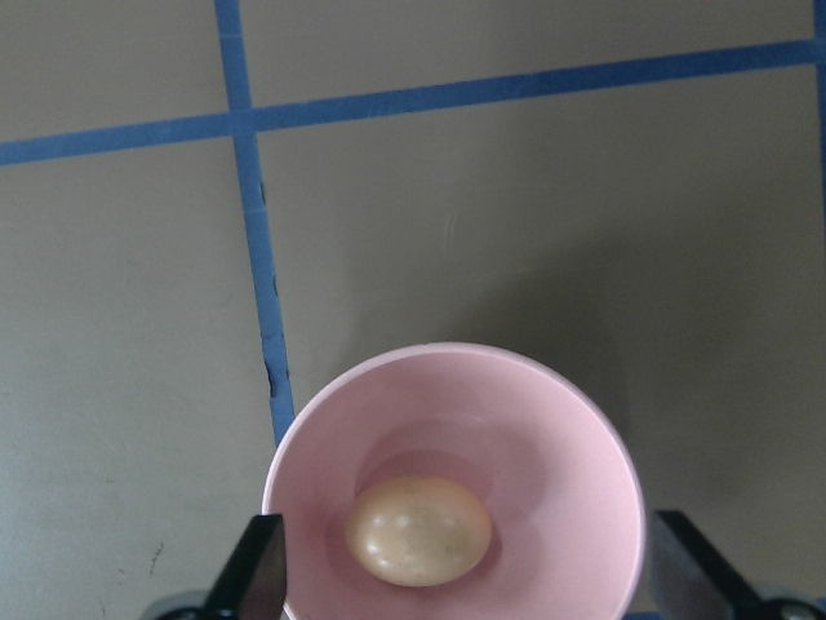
Compared with the jaws, the pink bowl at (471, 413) is off to the right.
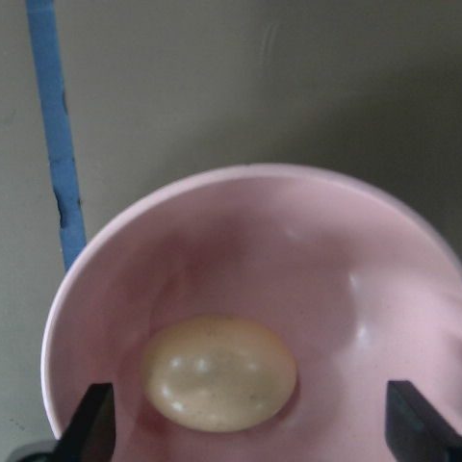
Compared with the jaws, the pink bowl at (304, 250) is off to the right.
